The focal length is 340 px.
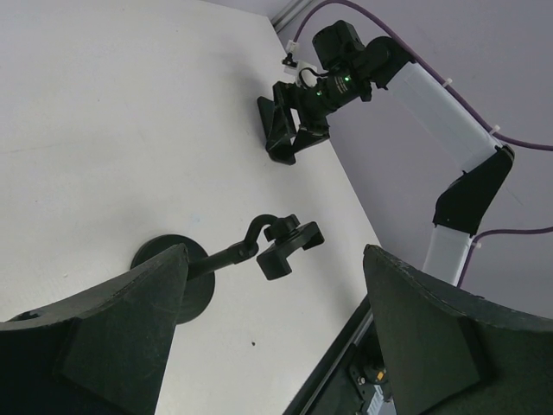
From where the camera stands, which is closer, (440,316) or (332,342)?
(440,316)

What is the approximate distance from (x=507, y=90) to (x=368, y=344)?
57.9 centimetres

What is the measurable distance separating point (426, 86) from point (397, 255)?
537 millimetres

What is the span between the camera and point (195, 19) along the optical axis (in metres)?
0.63

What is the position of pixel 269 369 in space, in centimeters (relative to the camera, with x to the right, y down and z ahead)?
(-1.4, 22.7, 49.0)

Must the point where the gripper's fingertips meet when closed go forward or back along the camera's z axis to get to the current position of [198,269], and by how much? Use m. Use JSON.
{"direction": "forward", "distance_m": 0.235}

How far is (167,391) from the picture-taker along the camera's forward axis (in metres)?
0.38

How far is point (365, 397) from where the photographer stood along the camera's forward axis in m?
0.62

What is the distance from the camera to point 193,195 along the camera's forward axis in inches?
19.58

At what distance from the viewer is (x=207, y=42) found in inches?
25.08

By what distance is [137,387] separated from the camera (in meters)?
0.10

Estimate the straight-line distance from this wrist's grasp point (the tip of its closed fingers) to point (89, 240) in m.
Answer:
0.30

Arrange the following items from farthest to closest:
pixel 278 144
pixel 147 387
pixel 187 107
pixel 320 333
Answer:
pixel 278 144 > pixel 320 333 > pixel 187 107 > pixel 147 387

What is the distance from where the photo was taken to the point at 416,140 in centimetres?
79.9

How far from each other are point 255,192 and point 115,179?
240mm

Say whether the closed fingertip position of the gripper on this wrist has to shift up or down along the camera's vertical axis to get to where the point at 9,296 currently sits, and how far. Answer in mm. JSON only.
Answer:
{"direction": "down", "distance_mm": 59}

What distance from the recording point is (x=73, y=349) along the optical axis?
68 mm

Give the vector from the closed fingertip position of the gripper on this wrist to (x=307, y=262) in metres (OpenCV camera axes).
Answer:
(0.055, 0.075, 0.484)

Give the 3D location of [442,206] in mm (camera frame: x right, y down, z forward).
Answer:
(244, -10, 501)

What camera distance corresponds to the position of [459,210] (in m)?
0.50

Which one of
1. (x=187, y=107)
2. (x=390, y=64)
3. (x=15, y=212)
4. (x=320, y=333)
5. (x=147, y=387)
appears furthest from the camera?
(x=320, y=333)

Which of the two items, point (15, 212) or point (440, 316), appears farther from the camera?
point (15, 212)

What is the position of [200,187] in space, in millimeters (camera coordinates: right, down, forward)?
(-118, -39, 510)

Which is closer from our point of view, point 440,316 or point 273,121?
point 440,316

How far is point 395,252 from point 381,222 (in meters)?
0.09

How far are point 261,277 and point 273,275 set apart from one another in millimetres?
268

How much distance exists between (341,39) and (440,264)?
388 mm
